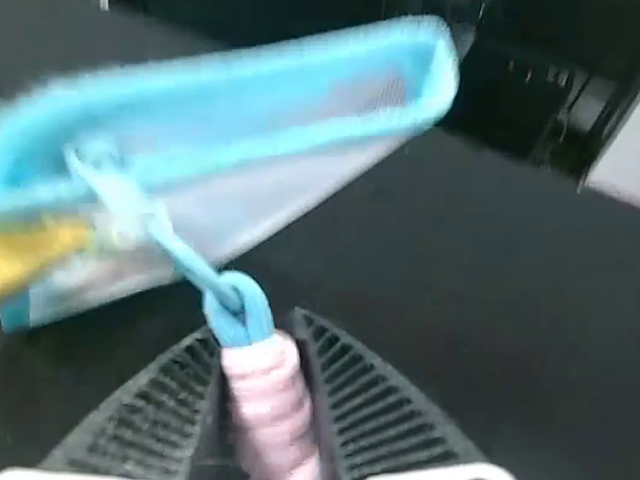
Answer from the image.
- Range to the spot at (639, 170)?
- 164.7 centimetres
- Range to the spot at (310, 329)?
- 12.3 centimetres
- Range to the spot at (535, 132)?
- 161.9 centimetres
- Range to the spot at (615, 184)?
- 171.2 centimetres
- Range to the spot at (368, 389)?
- 10.1 centimetres
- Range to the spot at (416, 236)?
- 36.8 centimetres
